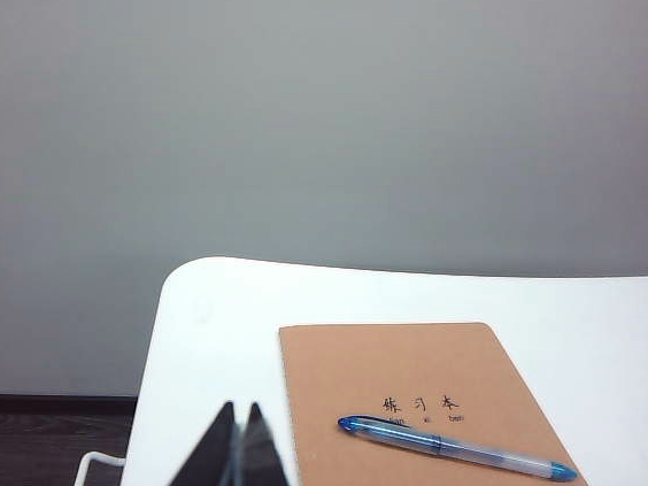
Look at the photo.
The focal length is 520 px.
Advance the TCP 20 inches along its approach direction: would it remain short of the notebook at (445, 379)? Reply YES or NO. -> NO
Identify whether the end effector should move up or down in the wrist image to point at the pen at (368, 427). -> Down, in the image.
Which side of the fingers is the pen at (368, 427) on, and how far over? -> Close to 2.3 inches right.
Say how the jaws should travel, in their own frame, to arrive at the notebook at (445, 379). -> Go 4.8 inches right, 8.6 inches down and 8.6 inches forward.
